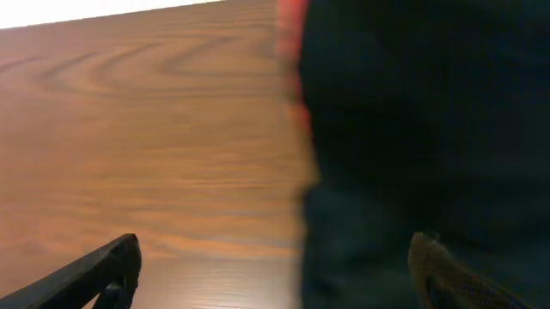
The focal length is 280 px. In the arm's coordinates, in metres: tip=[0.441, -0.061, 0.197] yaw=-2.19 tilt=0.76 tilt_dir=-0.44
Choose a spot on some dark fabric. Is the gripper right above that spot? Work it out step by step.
Dark fabric: at (426, 95)
Spot straight below the gripper: (305, 247)
Gap right in the image ~ 0.130 m
Gap up in the image ~ 0.150 m
Image right, in the arm's axes = (cos(yaw), sin(yaw)) = (cos(-2.19), sin(-2.19)) = (-0.580, -0.814)
Image up, in the arm's axes = (-sin(yaw), cos(yaw)) = (0.814, -0.580)
Move = gap right * image right + gap up * image up = 0.130 * (-0.580, -0.814) + 0.150 * (0.814, -0.580) = (0.047, -0.193) m
Target = tip + move = (0.441, -0.061) + (0.047, -0.193) = (0.488, -0.254) m
Distance to move = sqrt(0.047**2 + (-0.193)**2) = 0.199 m
Lined up (within 0.02 m)? 0.199 >= 0.02, so no
